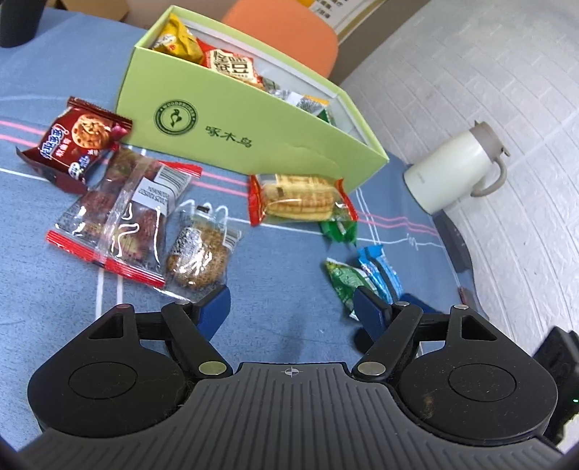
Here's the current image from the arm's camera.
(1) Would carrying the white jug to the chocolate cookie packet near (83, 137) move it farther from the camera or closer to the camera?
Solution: closer
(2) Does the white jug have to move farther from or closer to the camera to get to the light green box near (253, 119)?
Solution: closer
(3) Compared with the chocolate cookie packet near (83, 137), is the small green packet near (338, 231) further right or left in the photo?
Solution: right
